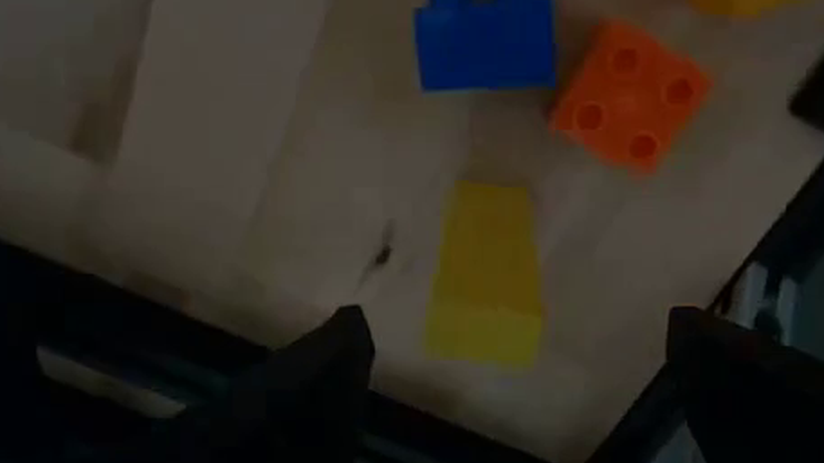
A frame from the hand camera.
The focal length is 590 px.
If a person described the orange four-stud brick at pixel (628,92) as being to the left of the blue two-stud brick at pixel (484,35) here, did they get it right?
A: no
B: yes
A
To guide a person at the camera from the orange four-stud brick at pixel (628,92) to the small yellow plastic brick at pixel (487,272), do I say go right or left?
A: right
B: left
B
